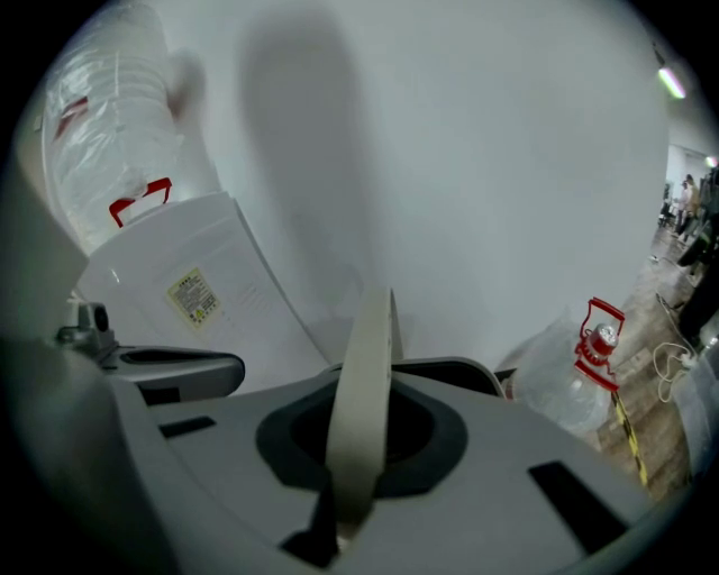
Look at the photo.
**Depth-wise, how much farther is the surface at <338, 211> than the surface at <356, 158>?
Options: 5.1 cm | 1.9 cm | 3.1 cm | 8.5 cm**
5.1 cm

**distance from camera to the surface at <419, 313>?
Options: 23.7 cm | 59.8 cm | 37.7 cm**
37.7 cm

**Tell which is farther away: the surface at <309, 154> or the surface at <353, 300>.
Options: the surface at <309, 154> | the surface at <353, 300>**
the surface at <353, 300>

